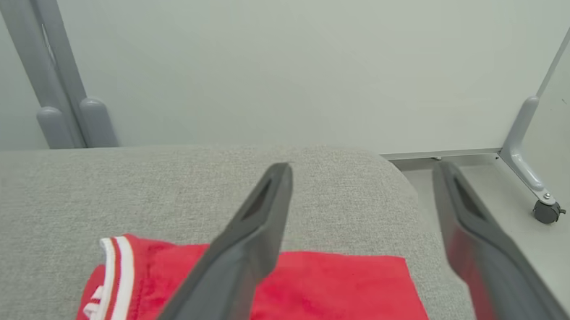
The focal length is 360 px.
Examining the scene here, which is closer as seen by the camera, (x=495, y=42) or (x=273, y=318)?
(x=273, y=318)

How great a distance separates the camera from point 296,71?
25.32 inches

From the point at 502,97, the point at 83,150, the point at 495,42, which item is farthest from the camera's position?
the point at 502,97

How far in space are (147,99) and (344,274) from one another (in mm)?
534

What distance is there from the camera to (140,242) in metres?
0.242

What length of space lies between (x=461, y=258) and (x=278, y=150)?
308 mm

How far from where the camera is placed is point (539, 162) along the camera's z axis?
0.916m

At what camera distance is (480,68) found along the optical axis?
0.662 m

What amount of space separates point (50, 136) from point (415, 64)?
653 mm

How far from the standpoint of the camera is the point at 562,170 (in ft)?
2.930

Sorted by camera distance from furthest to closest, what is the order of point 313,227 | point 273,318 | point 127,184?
point 127,184
point 313,227
point 273,318

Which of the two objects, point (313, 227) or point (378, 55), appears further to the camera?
point (378, 55)

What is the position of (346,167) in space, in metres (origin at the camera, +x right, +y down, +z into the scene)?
(0.065, 0.008, 0.367)

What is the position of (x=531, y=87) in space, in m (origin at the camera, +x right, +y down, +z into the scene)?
(0.540, -0.160, 0.699)

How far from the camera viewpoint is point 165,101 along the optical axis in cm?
66.8

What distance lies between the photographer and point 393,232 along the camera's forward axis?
0.299m

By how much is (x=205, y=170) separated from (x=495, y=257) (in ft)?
0.997

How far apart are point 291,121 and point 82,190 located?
443 millimetres

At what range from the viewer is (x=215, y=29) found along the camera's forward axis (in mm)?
587

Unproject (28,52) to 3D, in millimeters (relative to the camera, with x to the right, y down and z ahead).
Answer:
(-376, -161, 583)

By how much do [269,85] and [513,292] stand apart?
0.622 meters

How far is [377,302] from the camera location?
227 millimetres

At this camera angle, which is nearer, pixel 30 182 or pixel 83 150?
pixel 30 182
